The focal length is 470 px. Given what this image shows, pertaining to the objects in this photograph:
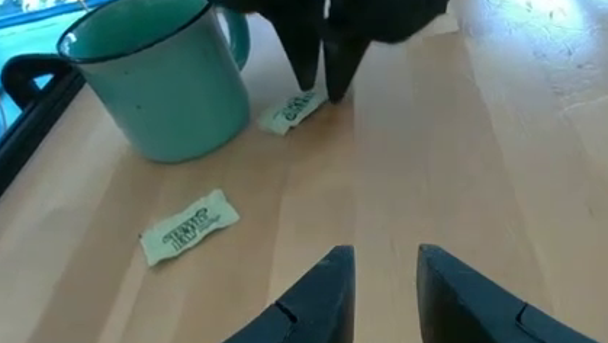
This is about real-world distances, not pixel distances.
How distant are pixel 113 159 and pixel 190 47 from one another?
5.11 inches

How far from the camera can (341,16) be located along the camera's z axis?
29.0 cm

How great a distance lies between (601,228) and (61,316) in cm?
29.6

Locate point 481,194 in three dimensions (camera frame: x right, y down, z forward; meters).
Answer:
(0.101, 0.013, 0.259)

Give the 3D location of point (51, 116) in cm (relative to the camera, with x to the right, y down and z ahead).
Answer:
(-23.5, -5.0, 46.1)

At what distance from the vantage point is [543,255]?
0.22 m

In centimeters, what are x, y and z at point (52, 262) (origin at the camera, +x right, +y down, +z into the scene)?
(-16.1, 5.9, 31.5)

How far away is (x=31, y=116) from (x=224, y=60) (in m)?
0.22

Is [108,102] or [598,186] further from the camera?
[108,102]

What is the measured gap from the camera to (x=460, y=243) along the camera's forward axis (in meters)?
0.24

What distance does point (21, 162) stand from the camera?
1.373 ft

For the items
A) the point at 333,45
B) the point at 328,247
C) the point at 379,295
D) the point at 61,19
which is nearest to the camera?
the point at 379,295

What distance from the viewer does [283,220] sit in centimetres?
28.6

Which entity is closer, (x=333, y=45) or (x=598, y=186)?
(x=598, y=186)

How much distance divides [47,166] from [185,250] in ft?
0.62

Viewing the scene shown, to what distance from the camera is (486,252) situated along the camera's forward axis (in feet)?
0.75

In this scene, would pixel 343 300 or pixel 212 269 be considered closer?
pixel 343 300

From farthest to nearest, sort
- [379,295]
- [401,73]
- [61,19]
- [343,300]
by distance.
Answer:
[61,19] > [401,73] > [379,295] > [343,300]

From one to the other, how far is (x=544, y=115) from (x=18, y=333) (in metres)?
0.34

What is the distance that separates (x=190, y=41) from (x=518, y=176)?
0.719 feet

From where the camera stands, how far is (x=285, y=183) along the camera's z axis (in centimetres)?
31.2

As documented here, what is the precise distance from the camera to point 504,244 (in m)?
0.23

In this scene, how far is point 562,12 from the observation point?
0.38 metres
